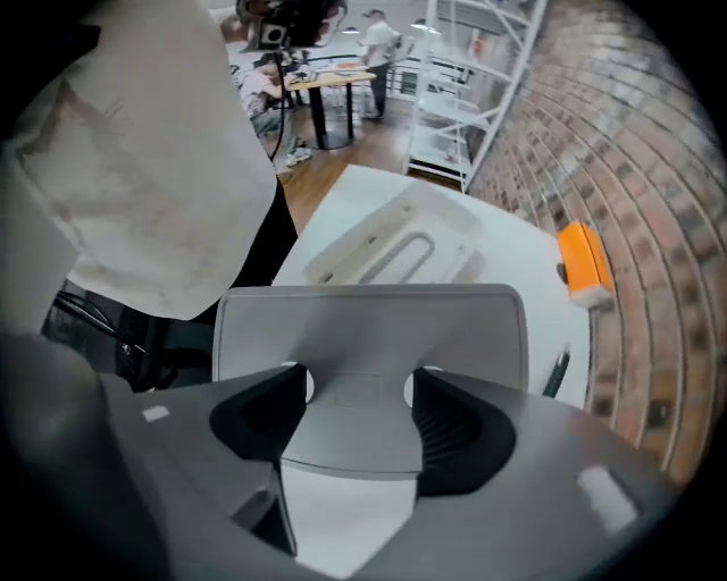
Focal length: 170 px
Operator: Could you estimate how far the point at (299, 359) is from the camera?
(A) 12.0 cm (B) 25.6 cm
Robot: A
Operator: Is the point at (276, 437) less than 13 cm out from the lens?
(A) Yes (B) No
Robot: A
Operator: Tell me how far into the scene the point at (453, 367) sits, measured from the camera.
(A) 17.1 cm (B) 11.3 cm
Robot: B
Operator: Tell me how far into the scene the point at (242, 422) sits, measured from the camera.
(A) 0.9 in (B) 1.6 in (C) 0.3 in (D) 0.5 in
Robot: B
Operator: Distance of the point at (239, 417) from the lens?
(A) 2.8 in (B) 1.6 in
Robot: B
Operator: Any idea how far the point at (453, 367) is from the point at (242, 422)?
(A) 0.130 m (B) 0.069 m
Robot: A
